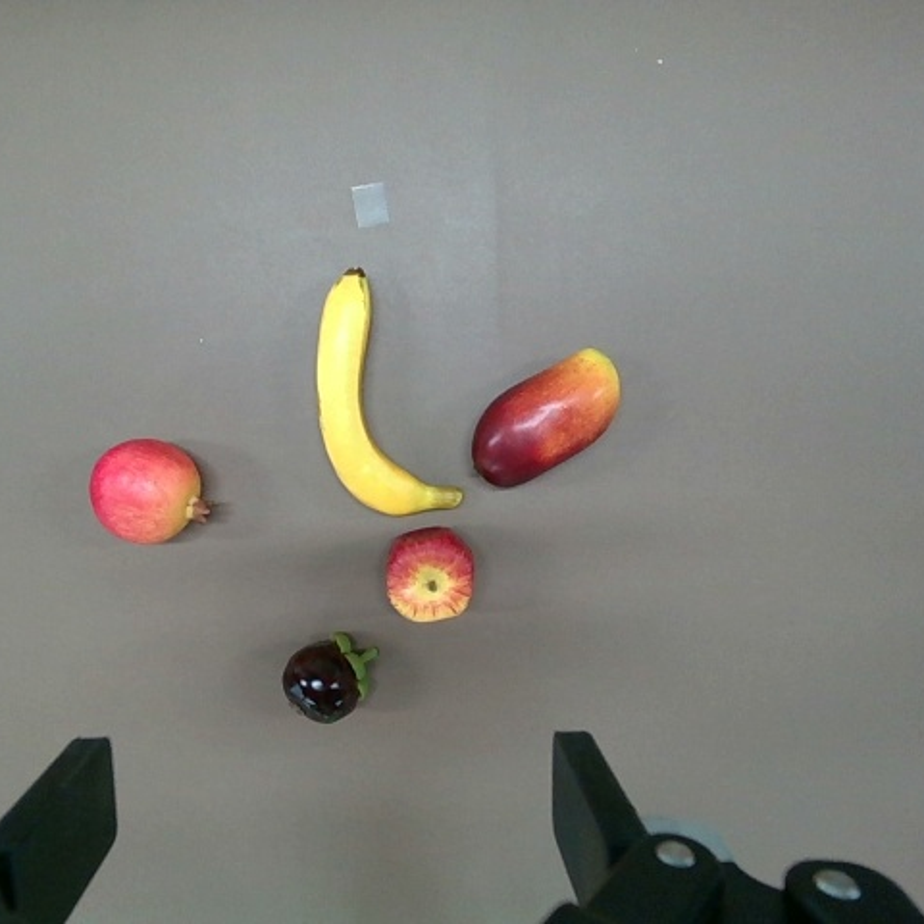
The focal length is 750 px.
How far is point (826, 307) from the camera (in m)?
0.544
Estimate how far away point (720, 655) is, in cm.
58.7
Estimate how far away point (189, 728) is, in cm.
61.6
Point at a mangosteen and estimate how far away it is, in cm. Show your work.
Pixel: (326, 676)
Edge pixels: (307, 717), (348, 636)
Size in pixels = √((348 − 307)² + (717 − 636)²) = 91 px
Real size ≈ 6.7 cm
Distance from the camera = focal length × real size / size in pixels = 750 × 6.7 / 91 = 55.2 cm
